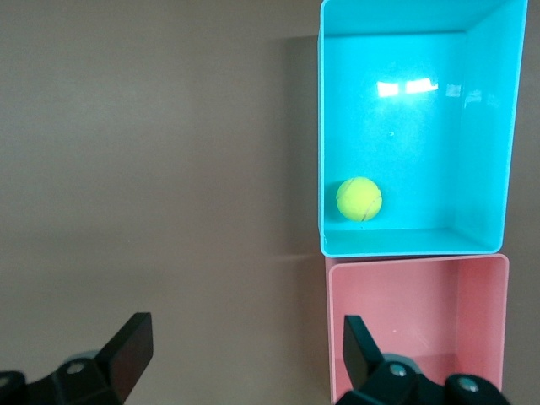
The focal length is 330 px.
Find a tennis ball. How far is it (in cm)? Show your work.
Location: (359, 198)
Edge pixels: (336, 199), (381, 199)
Size in pixels = 381 − 336 = 45 px
Actual size ≈ 6.4 cm
Distance from the camera = focal length × actual size / size in pixels = 330 × 6.4 / 45 = 46.9 cm
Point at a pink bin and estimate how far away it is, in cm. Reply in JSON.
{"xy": [434, 311], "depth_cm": 53.8}
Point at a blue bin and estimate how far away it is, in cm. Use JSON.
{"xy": [418, 75], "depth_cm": 48.5}
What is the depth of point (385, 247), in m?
0.451
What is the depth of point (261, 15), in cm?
47.5
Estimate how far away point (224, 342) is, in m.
0.557
